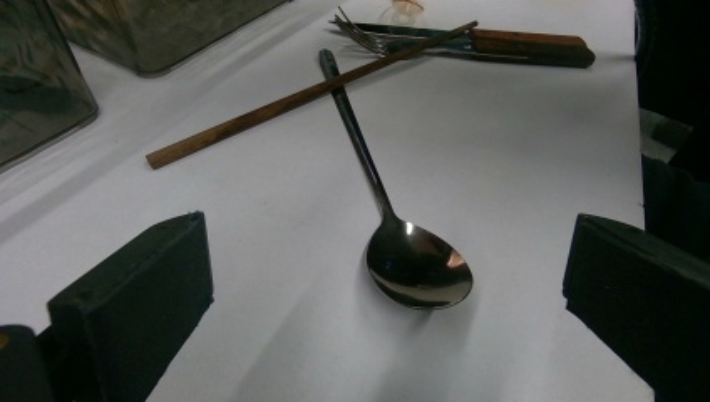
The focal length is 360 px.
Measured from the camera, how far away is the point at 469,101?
22.6cm

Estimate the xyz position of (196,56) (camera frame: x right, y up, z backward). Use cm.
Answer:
(-9.5, 8.7, -21.8)

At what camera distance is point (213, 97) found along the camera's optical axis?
0.197m

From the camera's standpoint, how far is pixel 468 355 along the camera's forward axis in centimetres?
12.7

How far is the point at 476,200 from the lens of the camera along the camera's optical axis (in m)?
0.174

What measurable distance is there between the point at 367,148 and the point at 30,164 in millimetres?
150

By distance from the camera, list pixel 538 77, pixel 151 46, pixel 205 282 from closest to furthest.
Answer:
1. pixel 205 282
2. pixel 151 46
3. pixel 538 77

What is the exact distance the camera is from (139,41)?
0.184 meters

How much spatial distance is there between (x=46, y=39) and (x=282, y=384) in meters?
0.162

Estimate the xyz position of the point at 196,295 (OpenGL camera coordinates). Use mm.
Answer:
(-35, -22, -81)

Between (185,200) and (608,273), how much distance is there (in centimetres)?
14.7

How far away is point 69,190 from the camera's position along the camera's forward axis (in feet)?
0.488

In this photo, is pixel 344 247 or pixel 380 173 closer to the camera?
pixel 344 247

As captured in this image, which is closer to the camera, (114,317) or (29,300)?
(114,317)

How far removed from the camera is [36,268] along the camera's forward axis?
12.7 centimetres

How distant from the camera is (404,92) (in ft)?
0.729

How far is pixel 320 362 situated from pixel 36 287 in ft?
0.330

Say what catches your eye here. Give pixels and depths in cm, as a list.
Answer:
- steel spoon [419, 268]: 13.2 cm
- fork [364, 41]: 24.4 cm
- brown chopstick [310, 92]: 20.2 cm
- wooden-handled utensil [526, 46]: 26.4 cm
